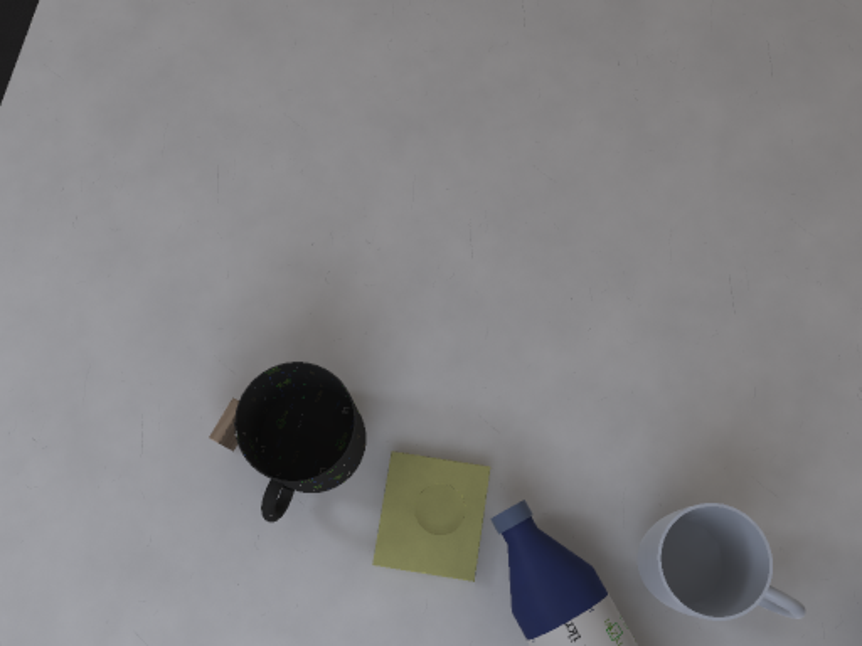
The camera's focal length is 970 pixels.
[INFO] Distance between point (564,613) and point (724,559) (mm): 150 mm
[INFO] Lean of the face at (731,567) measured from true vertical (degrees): 6 degrees
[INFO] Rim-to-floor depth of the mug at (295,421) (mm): 95 mm
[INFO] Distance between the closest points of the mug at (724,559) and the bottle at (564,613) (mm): 29 mm
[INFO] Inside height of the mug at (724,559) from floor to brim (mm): 95 mm
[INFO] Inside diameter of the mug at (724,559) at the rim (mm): 73 mm
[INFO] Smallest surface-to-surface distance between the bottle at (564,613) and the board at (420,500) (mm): 15 mm
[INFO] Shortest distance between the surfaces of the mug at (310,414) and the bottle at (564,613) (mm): 111 mm
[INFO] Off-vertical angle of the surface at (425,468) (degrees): 90 degrees
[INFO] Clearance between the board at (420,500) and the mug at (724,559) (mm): 120 mm
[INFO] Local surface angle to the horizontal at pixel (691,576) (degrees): 0 degrees
